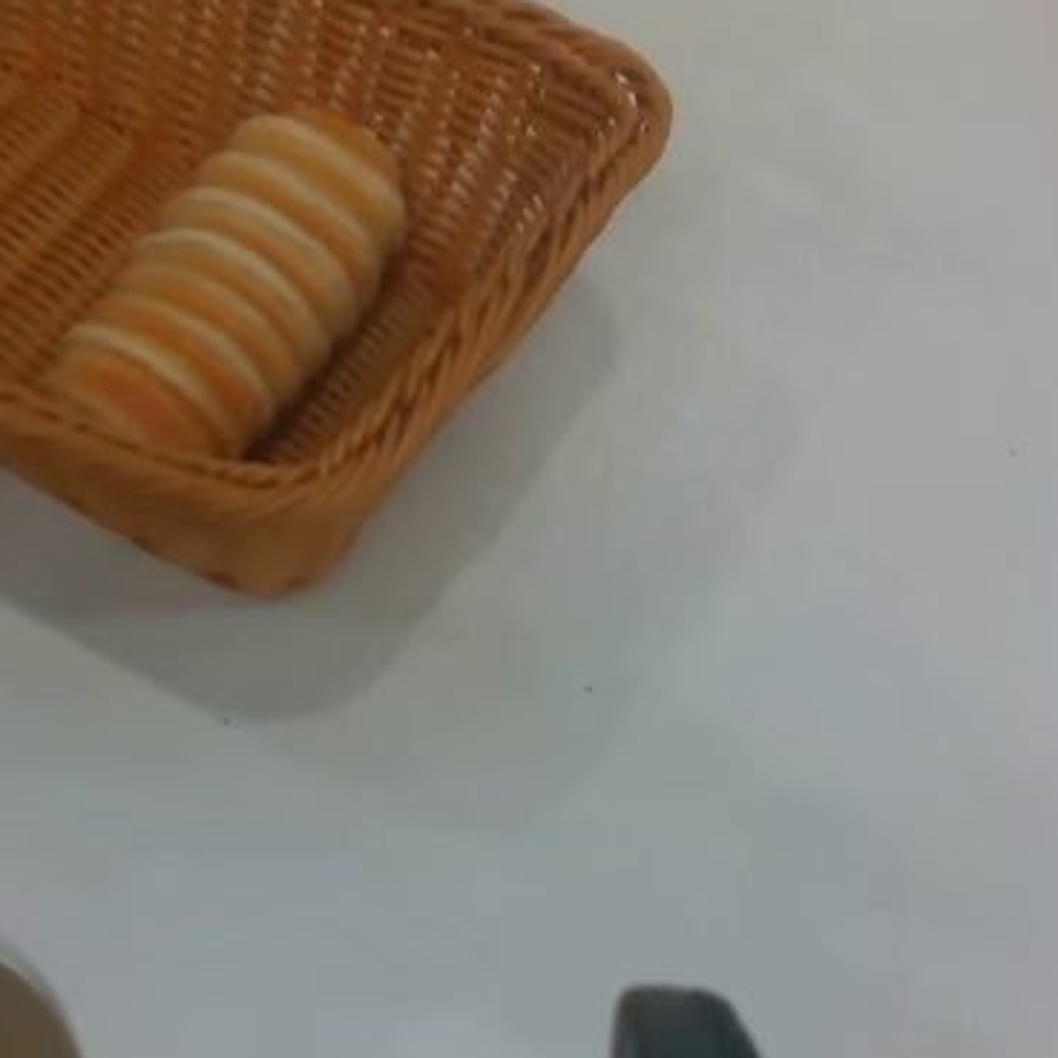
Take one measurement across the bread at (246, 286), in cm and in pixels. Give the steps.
True size: about 6.1 cm
Edges: (160, 219), (330, 352)
Size in the image = sqrt((330 - 160)^2 + (352 - 219)^2) = 216 px
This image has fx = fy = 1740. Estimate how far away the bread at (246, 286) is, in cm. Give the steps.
Depth = focal length * true size / size in the image = 1740 * 6.1 / 216 = 49.1 cm
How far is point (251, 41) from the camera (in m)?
0.55
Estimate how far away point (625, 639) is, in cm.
49.6
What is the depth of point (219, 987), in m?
0.44
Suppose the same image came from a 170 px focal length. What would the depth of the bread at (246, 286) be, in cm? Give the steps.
Depth = focal length * true size / size in the image = 170 * 6.1 / 216 = 4.8 cm
